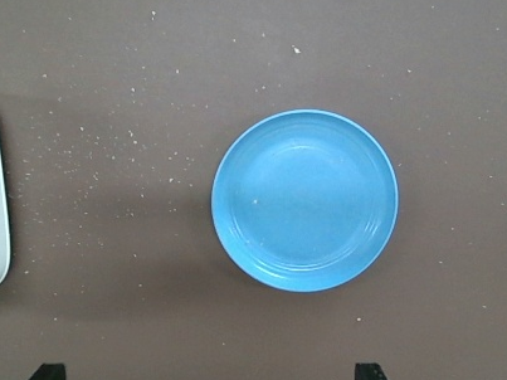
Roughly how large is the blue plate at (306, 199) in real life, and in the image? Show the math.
Real size ~ 19.9 cm
Opposite edges: (239, 266), (370, 135)
Size in pixels = sqrt((370 - 239)**2 + (266 - 135)**2) = 185 px
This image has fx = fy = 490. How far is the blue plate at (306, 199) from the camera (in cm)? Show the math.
Depth = focal length * real size / size in pixels = 490 * 19.9 / 185 = 52.7 cm
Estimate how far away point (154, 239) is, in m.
0.551
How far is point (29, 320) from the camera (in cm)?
56.7
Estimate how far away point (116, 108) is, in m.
0.525
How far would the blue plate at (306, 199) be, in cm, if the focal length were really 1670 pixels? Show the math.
Depth = focal length * real size / size in pixels = 1670 * 19.9 / 185 = 179.6 cm
